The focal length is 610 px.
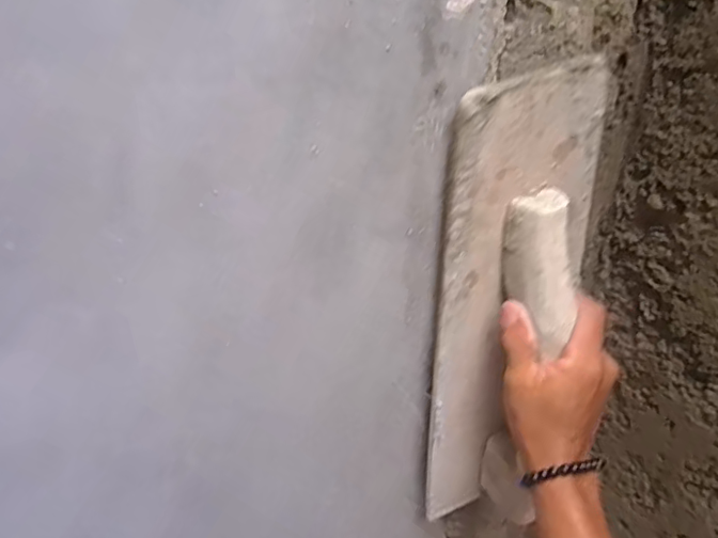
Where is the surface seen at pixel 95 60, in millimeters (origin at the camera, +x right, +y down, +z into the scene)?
(-117, -93, 272)

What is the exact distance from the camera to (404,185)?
0.38 meters

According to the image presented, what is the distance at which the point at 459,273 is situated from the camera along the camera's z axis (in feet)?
1.39

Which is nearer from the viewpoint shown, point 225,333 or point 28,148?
point 28,148

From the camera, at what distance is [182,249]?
338 mm

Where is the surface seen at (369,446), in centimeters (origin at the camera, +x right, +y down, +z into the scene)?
(0.9, 15.4, 52.4)

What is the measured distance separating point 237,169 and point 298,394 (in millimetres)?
186

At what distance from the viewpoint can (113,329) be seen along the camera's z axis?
1.150 feet

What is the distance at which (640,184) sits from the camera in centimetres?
44.6

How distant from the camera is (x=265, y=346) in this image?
402mm

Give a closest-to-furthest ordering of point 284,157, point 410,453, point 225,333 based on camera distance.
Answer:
point 284,157 → point 225,333 → point 410,453

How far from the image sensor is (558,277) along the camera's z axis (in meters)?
0.41

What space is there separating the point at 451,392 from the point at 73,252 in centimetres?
30.5

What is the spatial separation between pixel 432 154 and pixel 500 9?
3.55 inches

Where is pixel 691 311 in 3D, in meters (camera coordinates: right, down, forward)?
(0.247, 0.031, 0.444)

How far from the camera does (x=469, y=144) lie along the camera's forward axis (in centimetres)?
36.6

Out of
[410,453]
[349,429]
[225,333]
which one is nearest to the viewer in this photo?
[225,333]

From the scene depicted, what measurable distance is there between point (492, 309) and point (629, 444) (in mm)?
223

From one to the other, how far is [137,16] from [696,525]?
57.0cm

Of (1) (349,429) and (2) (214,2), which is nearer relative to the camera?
(2) (214,2)

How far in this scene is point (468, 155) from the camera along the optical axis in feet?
1.21

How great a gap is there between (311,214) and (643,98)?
0.25m
